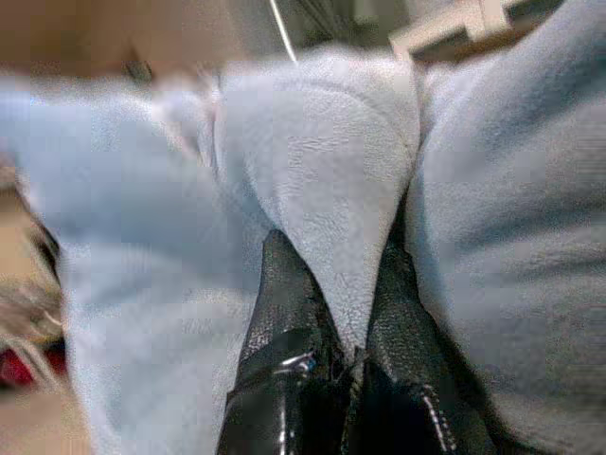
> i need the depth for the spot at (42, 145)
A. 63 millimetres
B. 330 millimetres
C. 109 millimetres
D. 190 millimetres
C. 109 millimetres
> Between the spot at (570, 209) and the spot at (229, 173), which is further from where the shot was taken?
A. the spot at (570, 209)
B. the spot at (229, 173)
B. the spot at (229, 173)
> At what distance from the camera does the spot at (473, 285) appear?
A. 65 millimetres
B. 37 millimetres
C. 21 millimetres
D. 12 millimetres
A. 65 millimetres
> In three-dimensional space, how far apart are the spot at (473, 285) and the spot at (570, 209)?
19 millimetres
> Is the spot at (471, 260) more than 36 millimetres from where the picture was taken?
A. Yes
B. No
A. Yes
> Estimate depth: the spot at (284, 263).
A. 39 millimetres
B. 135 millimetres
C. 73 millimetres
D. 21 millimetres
C. 73 millimetres
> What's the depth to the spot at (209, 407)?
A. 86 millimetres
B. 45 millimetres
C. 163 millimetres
A. 86 millimetres
